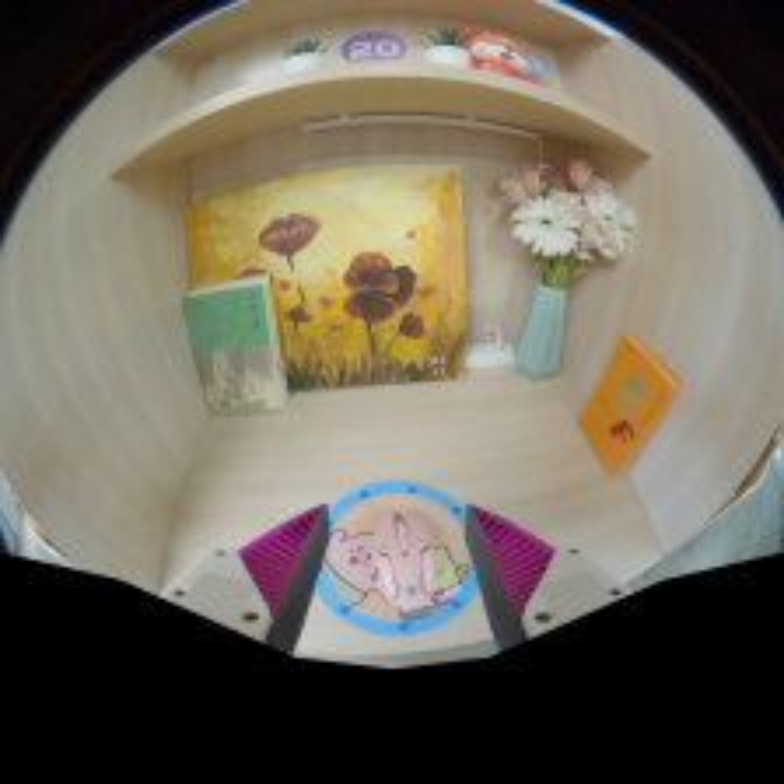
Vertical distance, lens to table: 0.371 metres.
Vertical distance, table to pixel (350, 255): 0.244 metres.
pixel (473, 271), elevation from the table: 0.185 metres.
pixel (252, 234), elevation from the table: 0.307 metres.
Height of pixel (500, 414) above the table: 0.000 metres.
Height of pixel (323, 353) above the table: 0.078 metres.
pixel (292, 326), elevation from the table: 0.134 metres.
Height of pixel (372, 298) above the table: 0.170 metres.
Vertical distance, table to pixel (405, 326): 0.118 metres.
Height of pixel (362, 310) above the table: 0.150 metres.
